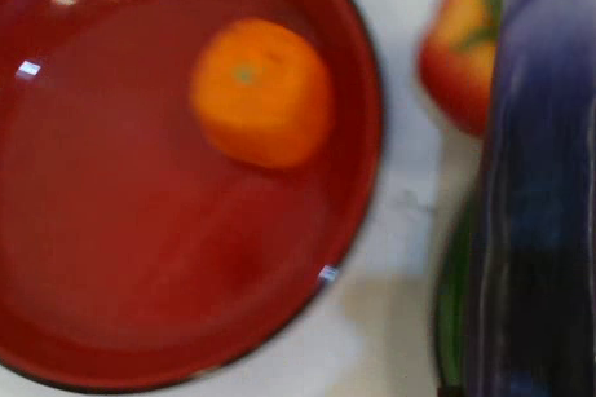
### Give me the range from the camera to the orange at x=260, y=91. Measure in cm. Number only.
35.1

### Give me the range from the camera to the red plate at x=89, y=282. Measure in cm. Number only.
40.2

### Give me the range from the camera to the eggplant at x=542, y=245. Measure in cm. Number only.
16.4

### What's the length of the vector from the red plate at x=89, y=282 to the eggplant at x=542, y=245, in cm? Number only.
30.1

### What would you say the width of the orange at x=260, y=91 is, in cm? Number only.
6.9

